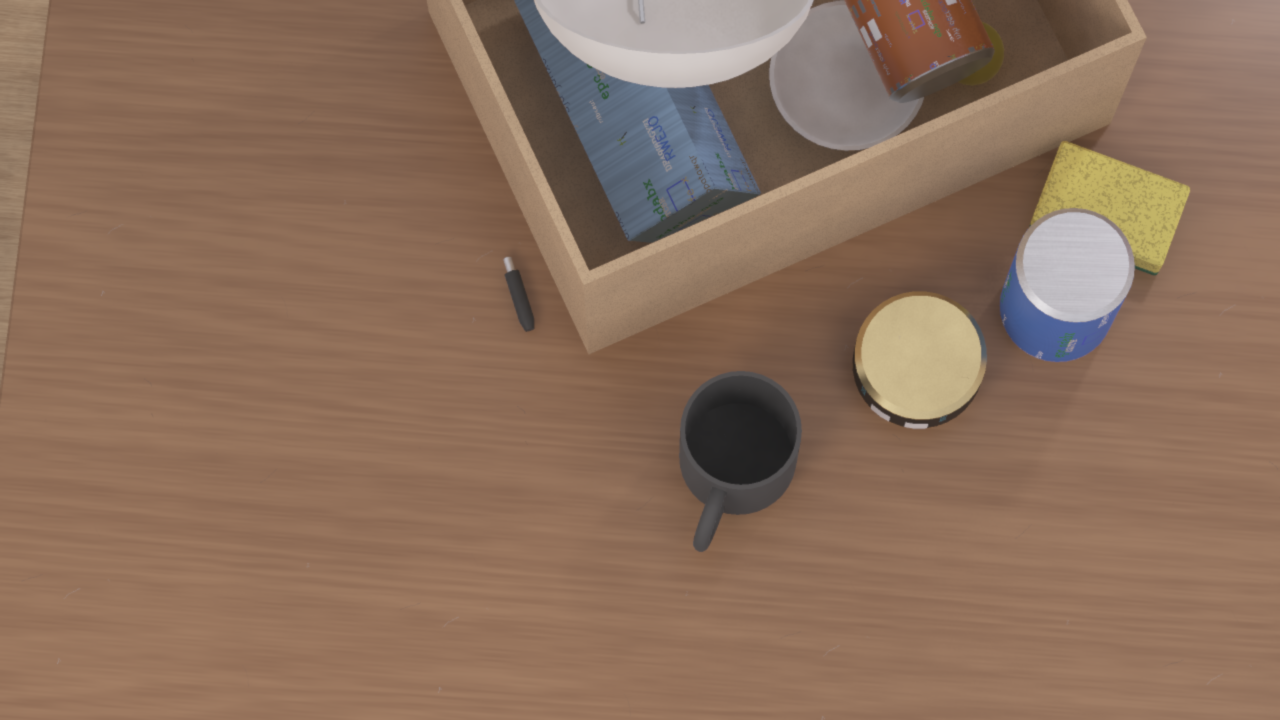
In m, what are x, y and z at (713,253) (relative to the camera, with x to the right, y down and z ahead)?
(0.046, -0.066, 2.117)

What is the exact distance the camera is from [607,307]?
6.975 feet

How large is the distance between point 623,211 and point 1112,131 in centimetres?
33.9

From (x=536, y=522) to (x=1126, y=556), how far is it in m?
0.380

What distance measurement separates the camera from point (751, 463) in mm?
2194

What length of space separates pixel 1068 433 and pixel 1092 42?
0.830 ft

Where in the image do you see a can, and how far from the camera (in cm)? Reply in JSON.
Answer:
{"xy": [1066, 284], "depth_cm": 211.3}

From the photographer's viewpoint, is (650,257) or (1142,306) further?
(1142,306)

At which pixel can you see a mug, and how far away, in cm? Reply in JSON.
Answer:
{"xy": [737, 447], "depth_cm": 219.7}

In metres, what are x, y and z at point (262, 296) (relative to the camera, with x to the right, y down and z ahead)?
(-0.247, -0.042, 2.227)

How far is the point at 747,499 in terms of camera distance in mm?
2145

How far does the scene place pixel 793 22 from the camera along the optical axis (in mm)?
2068

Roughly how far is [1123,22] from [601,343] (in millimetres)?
394

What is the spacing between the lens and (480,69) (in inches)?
82.61

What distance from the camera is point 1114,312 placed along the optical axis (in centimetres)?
212.9

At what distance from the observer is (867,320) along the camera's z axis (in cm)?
218.8

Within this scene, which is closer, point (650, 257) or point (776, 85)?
point (650, 257)

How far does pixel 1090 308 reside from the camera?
210.9cm
